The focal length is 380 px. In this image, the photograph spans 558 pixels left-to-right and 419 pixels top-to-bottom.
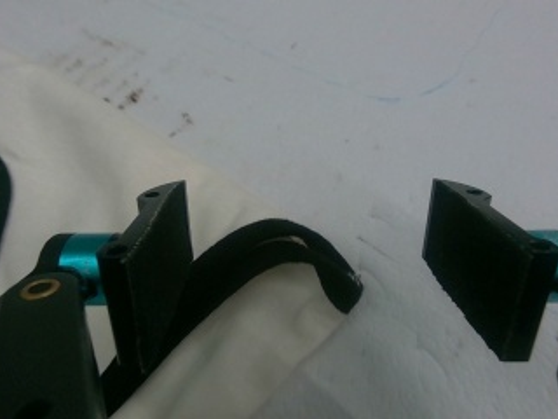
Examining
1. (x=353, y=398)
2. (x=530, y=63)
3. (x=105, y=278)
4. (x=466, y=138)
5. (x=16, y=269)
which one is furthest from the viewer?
(x=530, y=63)

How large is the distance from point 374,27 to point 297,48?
0.141 feet

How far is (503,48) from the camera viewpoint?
0.185 metres

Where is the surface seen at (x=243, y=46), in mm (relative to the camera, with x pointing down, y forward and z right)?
(-84, 195, -19)

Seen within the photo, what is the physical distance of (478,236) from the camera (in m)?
0.079

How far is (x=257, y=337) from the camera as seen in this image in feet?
0.379

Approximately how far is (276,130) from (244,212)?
0.141 feet

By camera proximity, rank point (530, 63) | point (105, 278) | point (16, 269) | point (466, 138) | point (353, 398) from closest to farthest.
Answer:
point (105, 278), point (353, 398), point (16, 269), point (466, 138), point (530, 63)

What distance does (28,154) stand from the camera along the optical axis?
0.526 feet

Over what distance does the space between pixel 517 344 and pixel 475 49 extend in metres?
0.161

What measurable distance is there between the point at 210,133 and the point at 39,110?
0.086 metres

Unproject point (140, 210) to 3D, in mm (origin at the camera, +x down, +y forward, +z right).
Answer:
(0, 85, -31)

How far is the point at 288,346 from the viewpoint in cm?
11.5

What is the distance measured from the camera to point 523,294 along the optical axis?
6.8cm

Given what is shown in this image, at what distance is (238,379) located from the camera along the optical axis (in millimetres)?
110

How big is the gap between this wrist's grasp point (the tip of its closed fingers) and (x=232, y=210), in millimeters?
38

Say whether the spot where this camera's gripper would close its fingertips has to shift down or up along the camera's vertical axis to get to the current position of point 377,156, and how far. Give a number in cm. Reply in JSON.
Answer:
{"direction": "up", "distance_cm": 2.8}

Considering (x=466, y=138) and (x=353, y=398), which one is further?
(x=466, y=138)

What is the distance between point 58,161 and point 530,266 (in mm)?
167

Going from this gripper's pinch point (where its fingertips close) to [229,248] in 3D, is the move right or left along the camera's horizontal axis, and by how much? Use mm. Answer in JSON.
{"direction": "left", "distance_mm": 21}

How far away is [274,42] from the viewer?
7.69 inches

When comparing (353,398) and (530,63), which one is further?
(530,63)

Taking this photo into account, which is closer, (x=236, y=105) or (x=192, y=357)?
(x=192, y=357)

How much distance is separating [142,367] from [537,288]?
2.86 inches

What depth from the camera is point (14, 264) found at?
0.435ft

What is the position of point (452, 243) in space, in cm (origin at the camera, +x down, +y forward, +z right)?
(0.8, 8.9, 4.0)

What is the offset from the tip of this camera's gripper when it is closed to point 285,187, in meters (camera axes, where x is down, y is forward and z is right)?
(-0.015, 0.035, -0.004)
